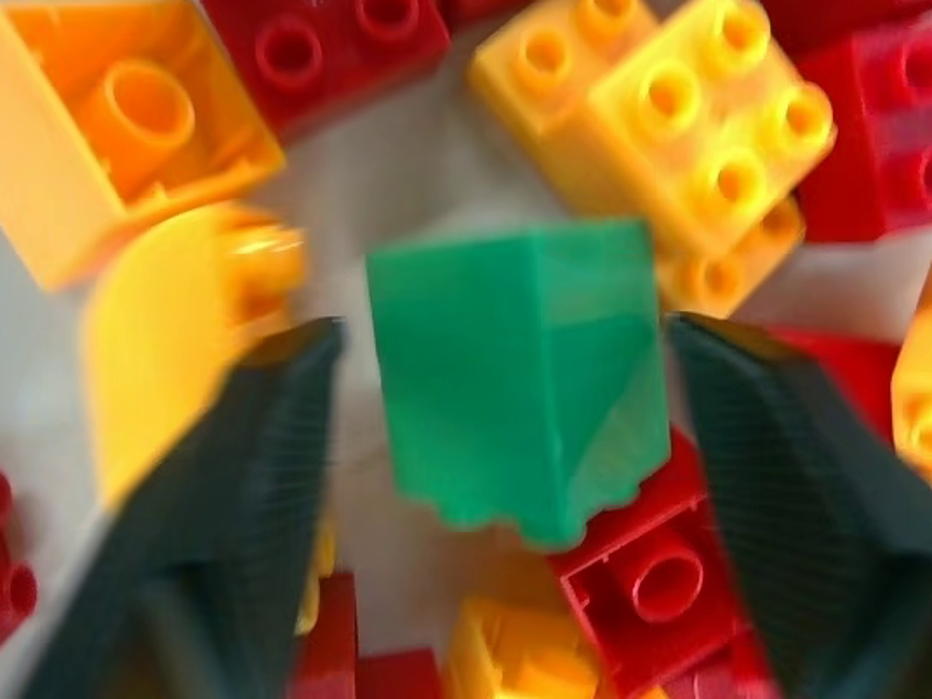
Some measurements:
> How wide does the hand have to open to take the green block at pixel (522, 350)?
about 4.1 centimeters
